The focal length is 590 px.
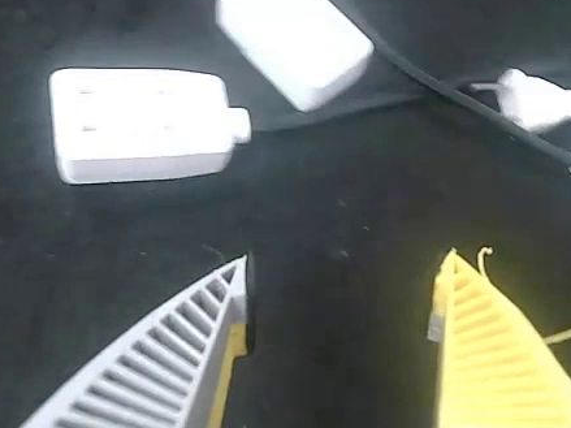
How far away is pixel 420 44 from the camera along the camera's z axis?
21.9 centimetres

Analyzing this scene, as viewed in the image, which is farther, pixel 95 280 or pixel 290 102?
pixel 290 102

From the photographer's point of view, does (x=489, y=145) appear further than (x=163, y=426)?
Yes

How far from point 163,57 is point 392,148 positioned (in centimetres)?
8.3

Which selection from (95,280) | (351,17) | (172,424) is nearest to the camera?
(172,424)

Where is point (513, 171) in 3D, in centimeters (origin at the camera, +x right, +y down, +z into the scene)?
(8.1, -1.5, 20.6)

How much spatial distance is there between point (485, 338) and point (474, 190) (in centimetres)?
11.2

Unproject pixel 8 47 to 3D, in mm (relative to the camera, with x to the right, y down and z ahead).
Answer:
(-87, -52, 189)

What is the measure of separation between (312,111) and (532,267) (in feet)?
0.29

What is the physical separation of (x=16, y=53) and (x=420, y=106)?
0.14m

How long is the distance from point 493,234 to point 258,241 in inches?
3.13

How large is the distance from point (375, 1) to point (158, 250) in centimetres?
12.5

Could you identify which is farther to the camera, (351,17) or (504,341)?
(351,17)

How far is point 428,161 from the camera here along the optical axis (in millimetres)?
202

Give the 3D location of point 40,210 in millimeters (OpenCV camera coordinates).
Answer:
(-70, -1, 174)

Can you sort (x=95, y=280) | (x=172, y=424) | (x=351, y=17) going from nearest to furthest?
(x=172, y=424) < (x=95, y=280) < (x=351, y=17)

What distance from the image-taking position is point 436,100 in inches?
8.31

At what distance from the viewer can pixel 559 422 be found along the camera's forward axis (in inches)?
3.19

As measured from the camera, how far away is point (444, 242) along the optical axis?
0.19 m

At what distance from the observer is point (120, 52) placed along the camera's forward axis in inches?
7.67

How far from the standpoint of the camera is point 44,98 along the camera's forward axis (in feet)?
0.61

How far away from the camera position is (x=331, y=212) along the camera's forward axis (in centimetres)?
19.0

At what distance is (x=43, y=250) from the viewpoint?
17.0cm
